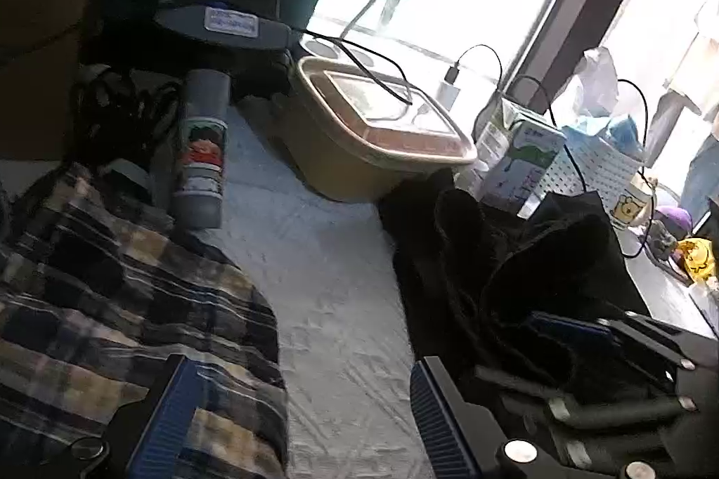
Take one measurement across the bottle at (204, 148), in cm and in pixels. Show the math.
Actual size ~ 2.5 cm
Edges: (178, 147), (224, 150)
Size in pixels = sqrt((224 - 178)**2 + (150 - 147)**2) = 46 px
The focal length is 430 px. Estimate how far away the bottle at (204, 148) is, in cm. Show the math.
Depth = focal length * actual size / size in pixels = 430 * 2.5 / 46 = 23.4 cm
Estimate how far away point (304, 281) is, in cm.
24.8
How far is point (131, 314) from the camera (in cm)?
16.7
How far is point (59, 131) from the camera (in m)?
0.221
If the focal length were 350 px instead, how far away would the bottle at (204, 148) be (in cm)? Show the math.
Depth = focal length * actual size / size in pixels = 350 * 2.5 / 46 = 19.0 cm
